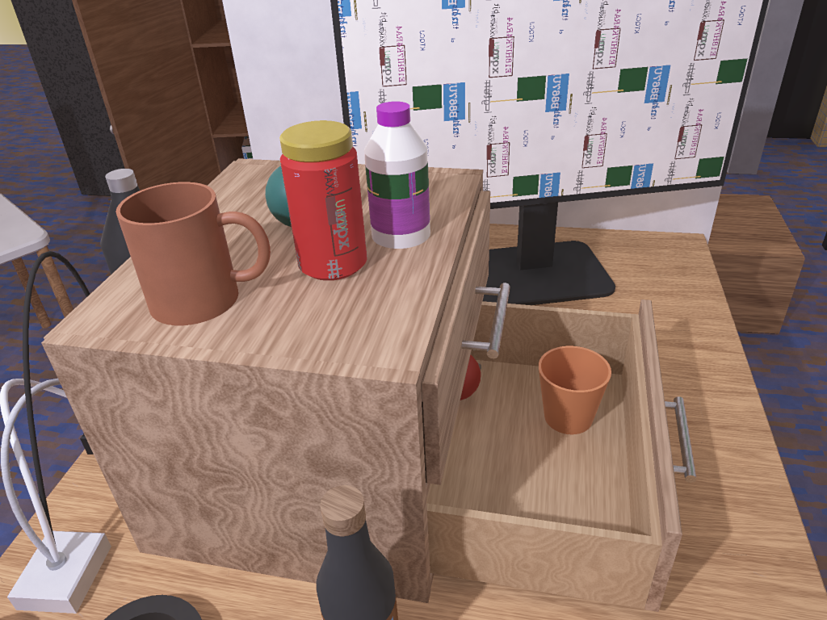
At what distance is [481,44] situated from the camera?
87.6 cm

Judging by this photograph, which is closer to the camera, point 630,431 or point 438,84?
point 630,431

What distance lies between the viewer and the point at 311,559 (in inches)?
25.14

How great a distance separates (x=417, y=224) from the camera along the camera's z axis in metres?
0.628

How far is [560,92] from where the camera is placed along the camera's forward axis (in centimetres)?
92.7

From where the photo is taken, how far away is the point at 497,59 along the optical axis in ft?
2.920

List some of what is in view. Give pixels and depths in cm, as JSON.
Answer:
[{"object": "mug", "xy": [186, 251], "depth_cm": 51.4}]

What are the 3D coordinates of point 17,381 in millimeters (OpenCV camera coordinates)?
(-406, 73, 678)

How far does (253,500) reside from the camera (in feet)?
1.977

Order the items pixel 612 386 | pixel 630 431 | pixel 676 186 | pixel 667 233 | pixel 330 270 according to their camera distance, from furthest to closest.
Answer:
pixel 667 233 → pixel 676 186 → pixel 612 386 → pixel 630 431 → pixel 330 270

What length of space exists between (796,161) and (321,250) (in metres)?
2.936

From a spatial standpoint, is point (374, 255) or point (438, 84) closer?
point (374, 255)

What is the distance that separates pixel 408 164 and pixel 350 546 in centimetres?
32.4

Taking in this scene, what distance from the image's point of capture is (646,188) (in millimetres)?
1033

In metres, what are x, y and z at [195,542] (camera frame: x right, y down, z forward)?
(-0.219, 0.234, 0.666)

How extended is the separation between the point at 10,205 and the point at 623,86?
160.6 centimetres

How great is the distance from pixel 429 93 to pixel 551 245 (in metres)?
0.331

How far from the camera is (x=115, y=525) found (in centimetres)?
72.9
